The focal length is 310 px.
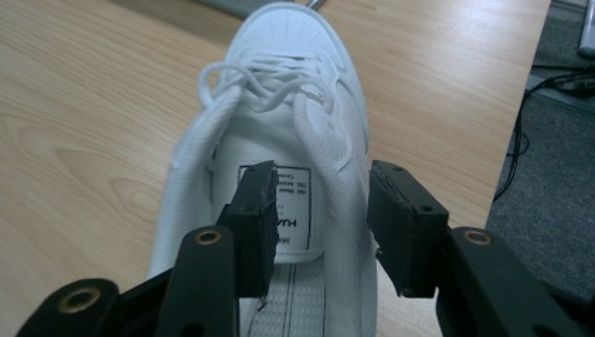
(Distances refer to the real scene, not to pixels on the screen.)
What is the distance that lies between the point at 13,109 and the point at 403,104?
32.0cm

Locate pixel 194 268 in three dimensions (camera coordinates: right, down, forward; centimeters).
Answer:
(-2.0, 2.0, 6.1)

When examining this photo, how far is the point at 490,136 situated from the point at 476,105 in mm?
31

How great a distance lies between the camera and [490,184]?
0.21 m

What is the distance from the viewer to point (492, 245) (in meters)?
0.07

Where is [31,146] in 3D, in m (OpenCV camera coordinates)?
(-0.203, -0.017, 0.232)

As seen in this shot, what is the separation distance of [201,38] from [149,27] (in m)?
0.06

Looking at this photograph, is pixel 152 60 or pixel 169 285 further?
pixel 152 60

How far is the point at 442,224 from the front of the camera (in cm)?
7.3

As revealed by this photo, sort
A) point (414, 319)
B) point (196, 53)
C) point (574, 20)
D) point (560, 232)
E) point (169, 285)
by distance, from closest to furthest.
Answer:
point (169, 285), point (414, 319), point (196, 53), point (560, 232), point (574, 20)

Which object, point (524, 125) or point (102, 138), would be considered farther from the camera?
point (524, 125)

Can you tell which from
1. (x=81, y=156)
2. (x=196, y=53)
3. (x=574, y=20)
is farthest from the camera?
(x=574, y=20)

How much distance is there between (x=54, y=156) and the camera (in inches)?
8.92

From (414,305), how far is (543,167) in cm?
101.6

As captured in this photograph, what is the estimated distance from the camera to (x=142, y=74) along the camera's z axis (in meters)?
0.27

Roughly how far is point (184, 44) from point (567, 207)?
106.7cm

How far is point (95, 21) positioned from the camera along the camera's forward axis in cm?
30.9

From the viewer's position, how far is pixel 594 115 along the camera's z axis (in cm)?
102.3

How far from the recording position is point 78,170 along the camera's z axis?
0.22 meters

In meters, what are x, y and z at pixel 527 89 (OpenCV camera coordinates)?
(0.811, -0.277, 1.078)

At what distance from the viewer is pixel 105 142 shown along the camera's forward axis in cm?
23.3

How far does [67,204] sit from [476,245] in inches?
9.48

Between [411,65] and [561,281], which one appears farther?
[561,281]
